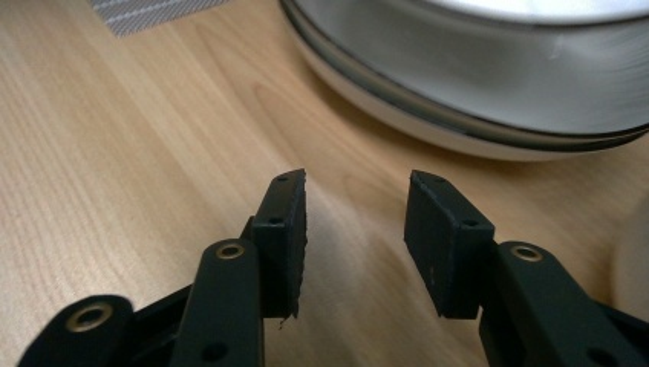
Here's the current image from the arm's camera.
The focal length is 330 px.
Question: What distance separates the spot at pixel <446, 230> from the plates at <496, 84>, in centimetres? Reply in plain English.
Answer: ~10.9 centimetres

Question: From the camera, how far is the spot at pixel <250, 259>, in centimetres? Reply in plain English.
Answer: Looks like 6.5 centimetres.

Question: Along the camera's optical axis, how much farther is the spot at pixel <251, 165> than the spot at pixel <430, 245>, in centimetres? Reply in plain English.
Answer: by 4.5 centimetres

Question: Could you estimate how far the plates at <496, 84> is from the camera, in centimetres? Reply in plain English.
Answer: Roughly 15.2 centimetres from the viewpoint.

